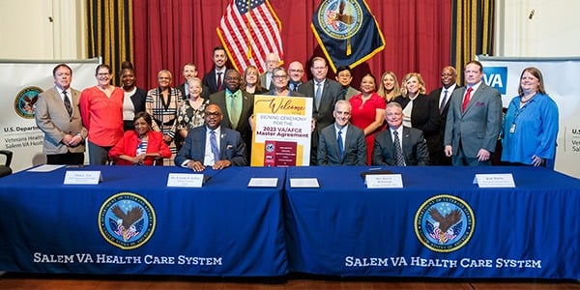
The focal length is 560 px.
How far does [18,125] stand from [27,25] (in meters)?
1.28

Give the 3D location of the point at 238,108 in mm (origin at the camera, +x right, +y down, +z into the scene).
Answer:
(-418, -293, 4516)

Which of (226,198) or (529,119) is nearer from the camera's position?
(226,198)

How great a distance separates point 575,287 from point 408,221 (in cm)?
97

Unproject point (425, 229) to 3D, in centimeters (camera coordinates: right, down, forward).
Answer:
(72, 45, 295)

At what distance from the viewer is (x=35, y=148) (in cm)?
555

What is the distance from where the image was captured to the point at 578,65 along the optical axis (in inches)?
203

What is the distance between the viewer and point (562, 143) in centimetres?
537

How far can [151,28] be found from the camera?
654cm

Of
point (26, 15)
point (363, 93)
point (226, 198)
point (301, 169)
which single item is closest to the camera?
point (226, 198)

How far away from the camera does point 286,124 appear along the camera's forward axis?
4223 millimetres

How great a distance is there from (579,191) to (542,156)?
3.74 ft

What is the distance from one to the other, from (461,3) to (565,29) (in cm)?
114

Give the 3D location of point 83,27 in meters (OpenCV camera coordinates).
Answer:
(-2.39, -1.36, 6.47)

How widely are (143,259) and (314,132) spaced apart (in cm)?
192

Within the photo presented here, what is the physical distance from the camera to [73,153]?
479 cm

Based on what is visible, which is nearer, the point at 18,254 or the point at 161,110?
the point at 18,254

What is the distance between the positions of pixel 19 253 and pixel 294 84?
2.62 metres

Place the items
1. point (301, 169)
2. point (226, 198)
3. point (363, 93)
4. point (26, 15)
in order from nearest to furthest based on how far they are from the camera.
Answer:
point (226, 198) → point (301, 169) → point (363, 93) → point (26, 15)

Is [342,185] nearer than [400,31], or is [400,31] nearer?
[342,185]

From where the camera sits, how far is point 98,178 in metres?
3.08

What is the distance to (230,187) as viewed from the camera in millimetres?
3010

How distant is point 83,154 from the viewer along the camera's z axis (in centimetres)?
491
